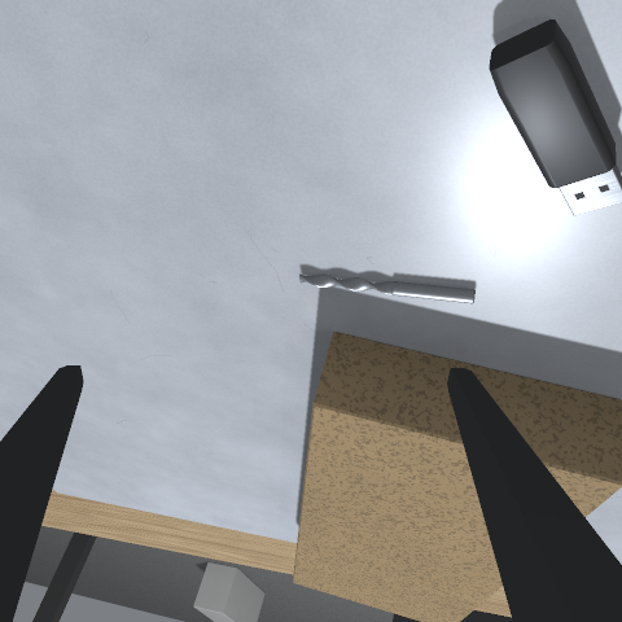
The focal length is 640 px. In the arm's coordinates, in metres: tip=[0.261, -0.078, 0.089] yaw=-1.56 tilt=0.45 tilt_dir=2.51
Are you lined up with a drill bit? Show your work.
Drill bit: pixel (395, 288)
Where the gripper would land: (343, 147)
Gap right in the picture ≈ 0.022 m
Gap up in the picture ≈ -0.047 m
Picture right, in the arm's axes = (cos(yaw), sin(yaw)) = (cos(-1.56), sin(-1.56)) = (0.011, -1.000)
Picture up, in the arm's axes = (-sin(yaw), cos(yaw)) = (1.000, 0.011)
Move = gap right * picture right + gap up * picture up = 0.022 * (0.011, -1.000) + (-0.047) * (1.000, 0.011) = (-0.047, -0.023) m
Target = tip + move = (0.261, -0.078) + (-0.047, -0.023) = (0.214, -0.101) m
Distance to move = sqrt((-0.047)^2 + (-0.023)^2) = 0.052 m
Lined up (within 0.02 m)? 0.052 >= 0.02, so no
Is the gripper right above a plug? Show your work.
Plug: pixel (559, 117)
Where the gripper would land: (343, 147)
Gap right in the picture ≈ 0.045 m
Gap up in the picture ≈ 0.027 m
Picture right, in the arm's axes = (cos(yaw), sin(yaw)) = (cos(-1.56), sin(-1.56)) = (0.011, -1.000)
Picture up, in the arm's axes = (-sin(yaw), cos(yaw)) = (1.000, 0.011)
Move = gap right * picture right + gap up * picture up = 0.045 * (0.011, -1.000) + 0.027 * (1.000, 0.011) = (0.027, -0.045) m
Target = tip + move = (0.261, -0.078) + (0.027, -0.045) = (0.288, -0.123) m
Distance to move = sqrt(0.027^2 + (-0.045)^2) = 0.052 m
Lined up (within 0.02 m)? 0.052 >= 0.02, so no
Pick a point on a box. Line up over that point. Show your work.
Box: pixel (416, 478)
Where the gripper would land: (343, 147)
Gap right in the picture ≈ 0.047 m
Gap up in the picture ≈ -0.119 m
Picture right, in the arm's axes = (cos(yaw), sin(yaw)) = (cos(-1.56), sin(-1.56)) = (0.011, -1.000)
Picture up, in the arm's axes = (-sin(yaw), cos(yaw)) = (1.000, 0.011)
Move = gap right * picture right + gap up * picture up = 0.047 * (0.011, -1.000) + (-0.119) * (1.000, 0.011) = (-0.118, -0.048) m
Target = tip + move = (0.261, -0.078) + (-0.118, -0.048) = (0.143, -0.126) m
Distance to move = sqrt((-0.118)^2 + (-0.048)^2) = 0.127 m
Already lined up (within 0.02 m)? 0.127 >= 0.02, so no
